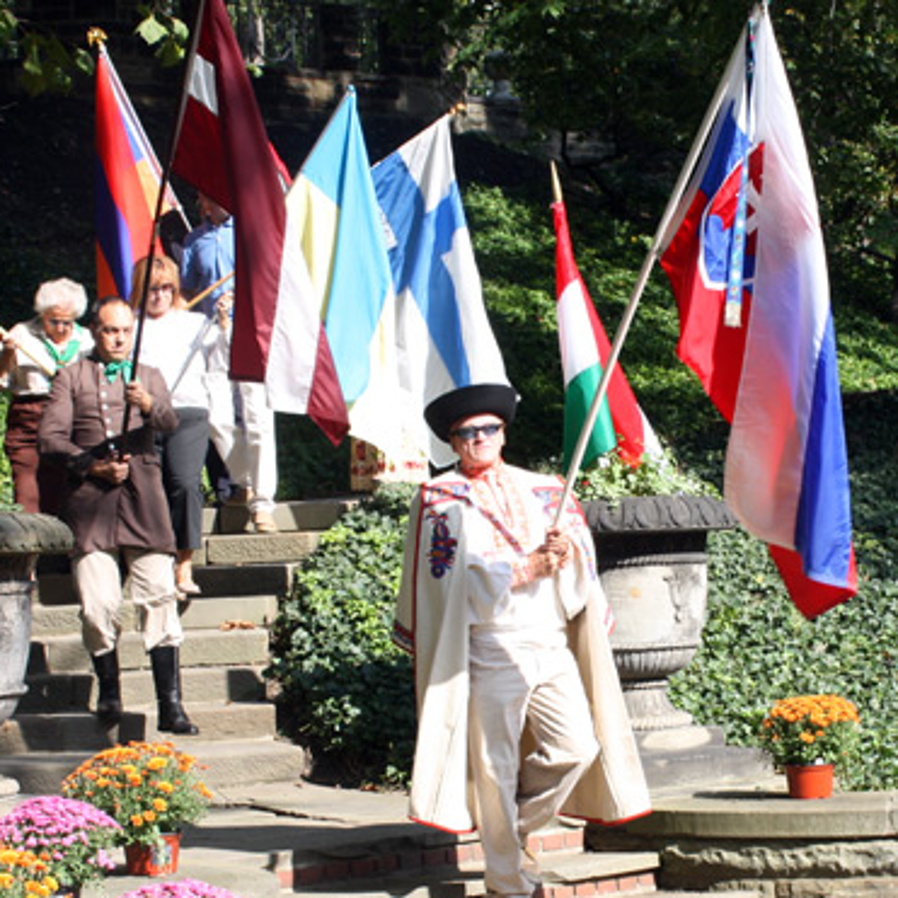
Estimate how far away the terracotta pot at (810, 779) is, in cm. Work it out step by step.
Opposite edges: (786, 781), (834, 781)
Real size ≈ 21.1 cm
Size in the image = 834 − 786 = 48 px
Focal length ≈ 3400 px
Distance from the camera = focal length × real size / size in the image = 3400 × 21.1 / 48 = 1494.6 cm
